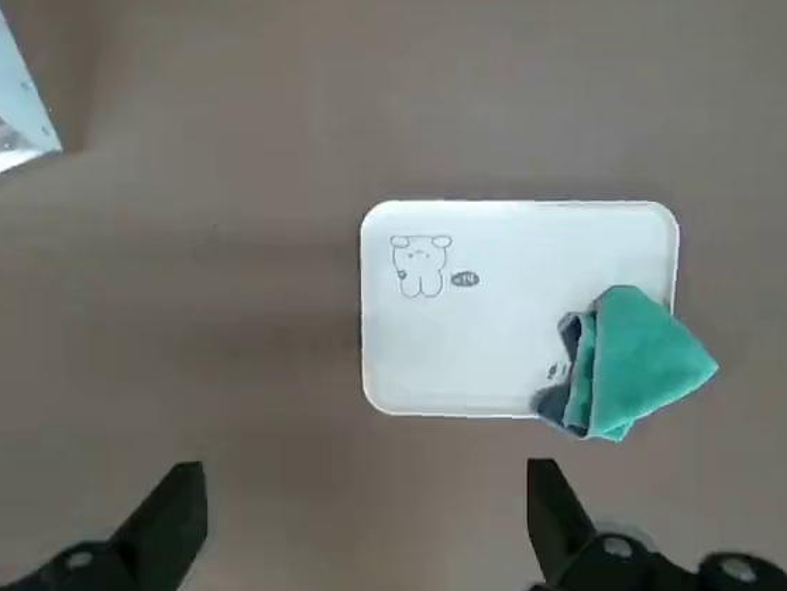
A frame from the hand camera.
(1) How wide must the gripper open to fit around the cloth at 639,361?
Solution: 11.2 cm
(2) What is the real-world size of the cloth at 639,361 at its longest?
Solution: 16.0 cm
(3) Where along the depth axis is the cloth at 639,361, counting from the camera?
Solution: 50.9 cm
